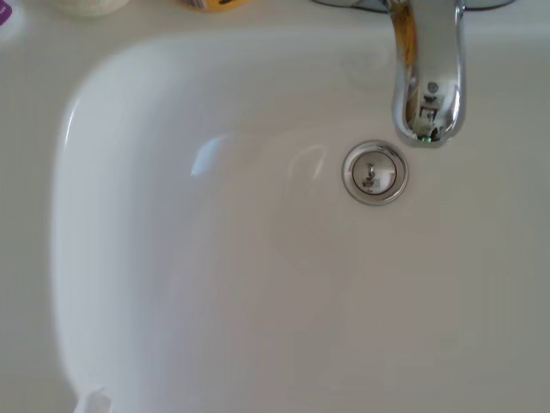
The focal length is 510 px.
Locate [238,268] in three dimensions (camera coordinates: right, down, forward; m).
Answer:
(-0.036, 0.048, 0.419)

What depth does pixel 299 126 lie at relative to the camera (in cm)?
42.2

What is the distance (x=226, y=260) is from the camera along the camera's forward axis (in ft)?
1.38

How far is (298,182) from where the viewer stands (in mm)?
423

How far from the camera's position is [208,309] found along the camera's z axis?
41.6cm

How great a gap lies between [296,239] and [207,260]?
2.91 inches

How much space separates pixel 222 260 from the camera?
419 millimetres

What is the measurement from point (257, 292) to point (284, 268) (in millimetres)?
30

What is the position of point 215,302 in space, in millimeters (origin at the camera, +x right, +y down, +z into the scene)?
(-54, 75, 416)

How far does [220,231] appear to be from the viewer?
0.42 m

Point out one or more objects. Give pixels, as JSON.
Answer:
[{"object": "drain", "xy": [374, 172]}, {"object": "tissue", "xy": [93, 401]}]

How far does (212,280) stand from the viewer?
1.370ft

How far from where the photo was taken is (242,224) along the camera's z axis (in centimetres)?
42.1

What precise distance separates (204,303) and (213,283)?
0.02m
